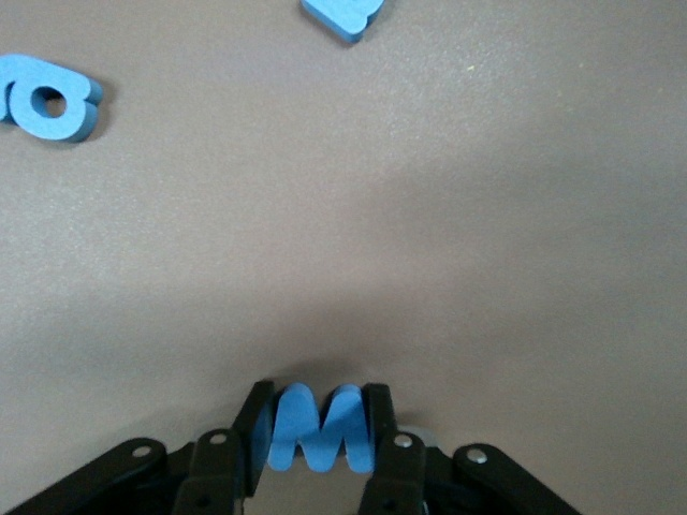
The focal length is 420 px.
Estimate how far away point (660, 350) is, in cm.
15.6
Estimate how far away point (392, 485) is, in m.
0.09
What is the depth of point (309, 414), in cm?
14.5
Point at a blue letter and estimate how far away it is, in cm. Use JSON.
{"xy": [29, 79], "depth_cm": 13.2}
